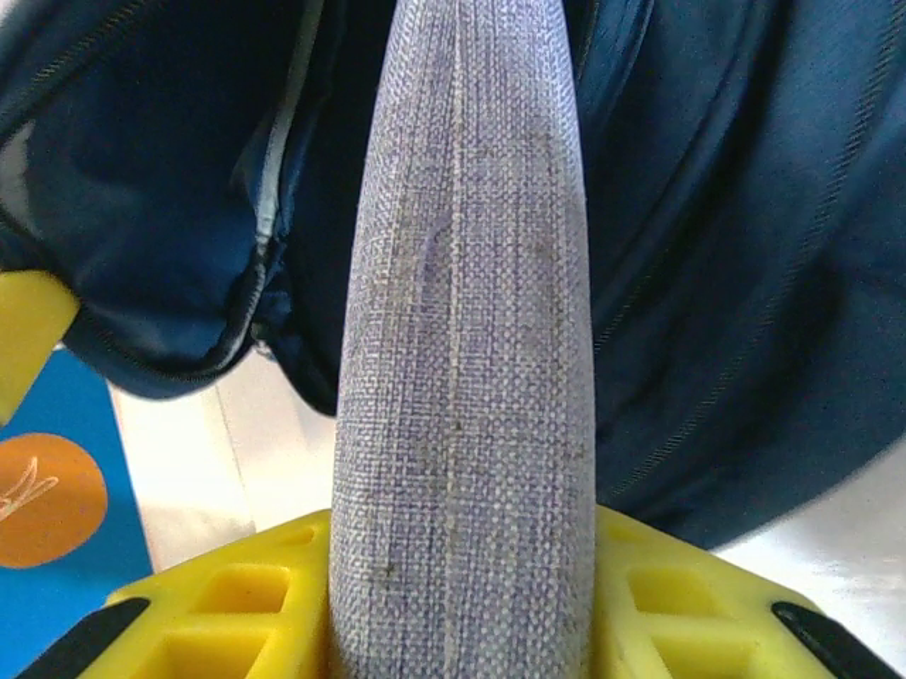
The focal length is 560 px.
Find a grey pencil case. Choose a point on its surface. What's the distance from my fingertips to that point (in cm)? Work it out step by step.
Where the fingertips would meet: pixel (458, 538), depth ≈ 9.4 cm
Grey pencil case: pixel (460, 283), depth ≈ 6.7 cm
Ahead = object depth - fingertip depth = 6.7 - 9.4 = -2.7 cm
Right of the fingertips ≈ 0.0 cm
Down from the fingertips ≈ -4.1 cm
Straight-line distance = √(ahead² + right² + down²) = √((-2.7)² + 0.0² + (-4.1)²) = 4.9 cm
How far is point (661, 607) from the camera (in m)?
0.072
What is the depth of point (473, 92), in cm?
7.2
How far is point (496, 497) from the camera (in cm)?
6.2
